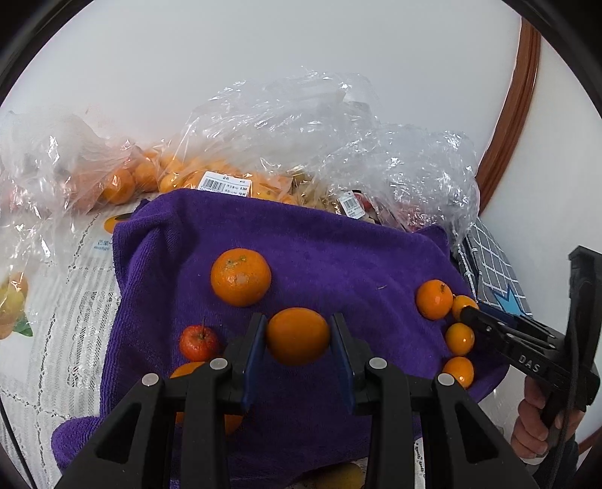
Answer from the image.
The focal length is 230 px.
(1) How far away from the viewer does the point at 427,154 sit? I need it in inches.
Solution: 10.1 in.
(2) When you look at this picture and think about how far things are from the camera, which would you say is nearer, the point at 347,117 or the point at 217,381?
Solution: The point at 217,381.
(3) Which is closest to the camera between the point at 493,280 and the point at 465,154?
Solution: The point at 465,154.
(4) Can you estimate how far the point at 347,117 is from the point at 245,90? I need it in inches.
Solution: 6.1 in.
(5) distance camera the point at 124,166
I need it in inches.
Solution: 7.4 in.
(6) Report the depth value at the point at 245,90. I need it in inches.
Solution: 8.8 in.
